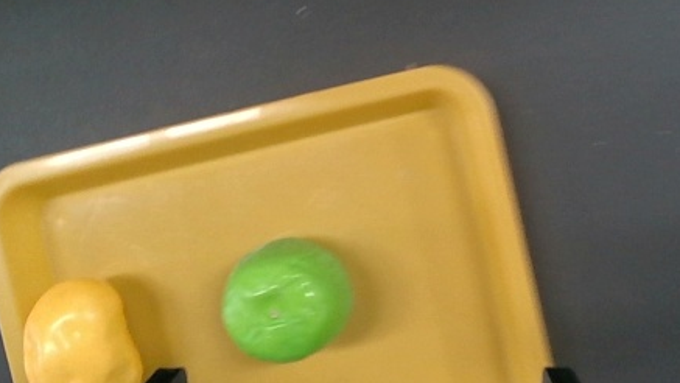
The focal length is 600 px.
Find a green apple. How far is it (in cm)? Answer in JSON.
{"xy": [287, 298], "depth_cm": 32.6}
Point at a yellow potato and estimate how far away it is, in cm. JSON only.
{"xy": [83, 365], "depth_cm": 34.7}
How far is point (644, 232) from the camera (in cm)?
39.3
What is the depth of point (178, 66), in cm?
38.9
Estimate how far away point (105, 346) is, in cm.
35.0
